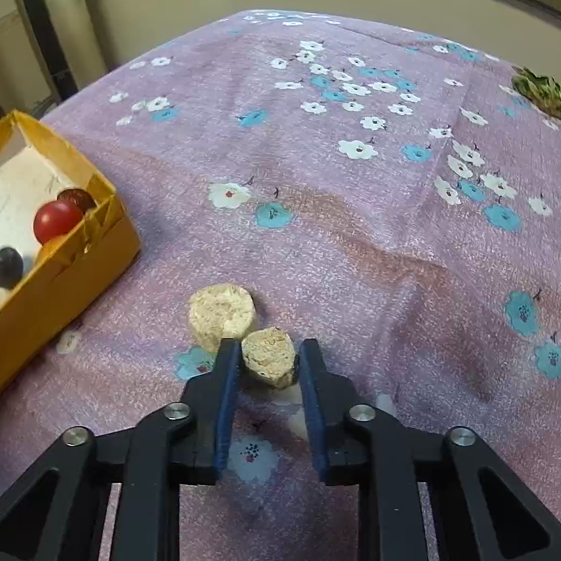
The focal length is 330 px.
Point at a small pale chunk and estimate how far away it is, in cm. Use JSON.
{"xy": [269, 358], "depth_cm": 11.6}
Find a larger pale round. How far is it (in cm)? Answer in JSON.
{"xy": [221, 313], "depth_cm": 13.1}
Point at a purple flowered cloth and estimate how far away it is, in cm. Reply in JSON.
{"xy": [377, 237], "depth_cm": 15.7}
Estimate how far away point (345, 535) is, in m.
0.085
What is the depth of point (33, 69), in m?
1.314
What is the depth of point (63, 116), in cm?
29.6
